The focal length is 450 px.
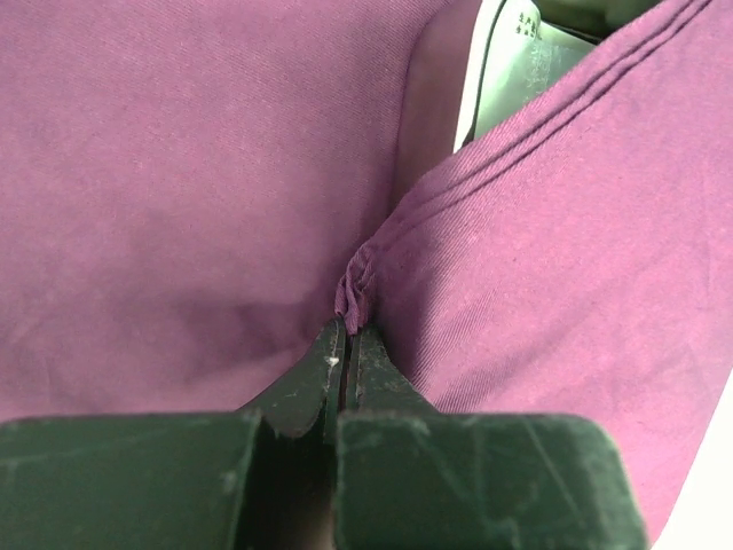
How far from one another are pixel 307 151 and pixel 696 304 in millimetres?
177

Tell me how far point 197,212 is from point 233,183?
14 mm

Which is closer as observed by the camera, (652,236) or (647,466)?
(652,236)

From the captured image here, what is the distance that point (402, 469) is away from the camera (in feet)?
0.103

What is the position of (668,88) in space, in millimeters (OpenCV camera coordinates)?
(97, -63, 144)

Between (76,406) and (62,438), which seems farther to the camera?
(76,406)

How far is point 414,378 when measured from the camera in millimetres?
132

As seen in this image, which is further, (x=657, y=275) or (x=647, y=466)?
(x=647, y=466)

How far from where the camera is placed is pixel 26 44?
0.110 meters

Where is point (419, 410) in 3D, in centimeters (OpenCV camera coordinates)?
(0.9, 2.2, 7.7)

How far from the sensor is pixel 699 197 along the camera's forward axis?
168mm

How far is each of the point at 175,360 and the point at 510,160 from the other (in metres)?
0.122

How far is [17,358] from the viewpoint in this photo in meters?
0.129

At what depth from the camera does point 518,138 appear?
0.414 ft

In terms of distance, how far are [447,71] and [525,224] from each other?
0.169 ft

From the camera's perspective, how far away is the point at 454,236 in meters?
0.125

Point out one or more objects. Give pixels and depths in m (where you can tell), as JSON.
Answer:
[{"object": "clear packet", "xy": [510, 69]}, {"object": "cloth", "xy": [356, 288], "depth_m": 0.138}]

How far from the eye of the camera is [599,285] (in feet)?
0.539
